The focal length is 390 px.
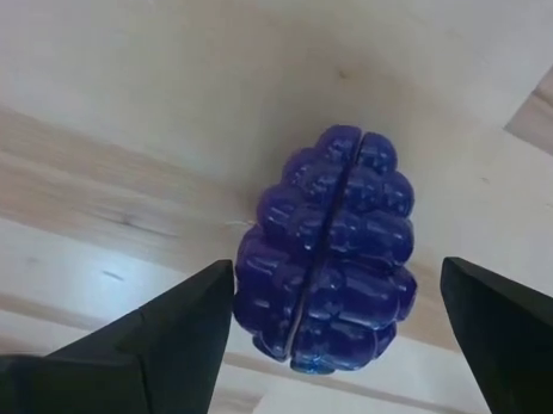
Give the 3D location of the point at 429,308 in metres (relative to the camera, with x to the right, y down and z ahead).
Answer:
(0.061, 0.040, 0.150)

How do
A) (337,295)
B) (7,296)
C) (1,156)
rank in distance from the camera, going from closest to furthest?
(337,295), (1,156), (7,296)

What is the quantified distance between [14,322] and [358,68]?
153mm

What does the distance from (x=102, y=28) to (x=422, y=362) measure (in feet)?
0.563

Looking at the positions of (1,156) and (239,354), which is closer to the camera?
(1,156)

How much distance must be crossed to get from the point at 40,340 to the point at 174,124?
0.110 metres

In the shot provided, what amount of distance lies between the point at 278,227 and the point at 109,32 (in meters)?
0.063

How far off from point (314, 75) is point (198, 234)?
0.207 ft

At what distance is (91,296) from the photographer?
0.477 ft

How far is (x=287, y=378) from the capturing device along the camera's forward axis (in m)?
0.173

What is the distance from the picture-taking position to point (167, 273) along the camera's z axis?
0.458 feet

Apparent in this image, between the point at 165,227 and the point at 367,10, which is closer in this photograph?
the point at 367,10

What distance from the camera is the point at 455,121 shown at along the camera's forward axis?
0.355 ft

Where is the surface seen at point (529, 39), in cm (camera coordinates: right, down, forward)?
(6.6, -4.4, 9.6)

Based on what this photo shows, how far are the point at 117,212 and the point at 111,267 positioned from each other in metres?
0.024

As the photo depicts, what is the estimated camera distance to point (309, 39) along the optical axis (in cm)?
9.7

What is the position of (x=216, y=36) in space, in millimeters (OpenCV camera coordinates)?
(-15, -42, 97)

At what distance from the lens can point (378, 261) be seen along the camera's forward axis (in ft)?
0.309

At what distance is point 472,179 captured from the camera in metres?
0.119

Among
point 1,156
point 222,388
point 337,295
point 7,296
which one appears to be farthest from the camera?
point 222,388

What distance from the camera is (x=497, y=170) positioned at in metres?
0.117

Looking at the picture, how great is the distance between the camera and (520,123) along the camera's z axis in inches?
4.27

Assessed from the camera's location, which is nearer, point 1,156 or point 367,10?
point 367,10
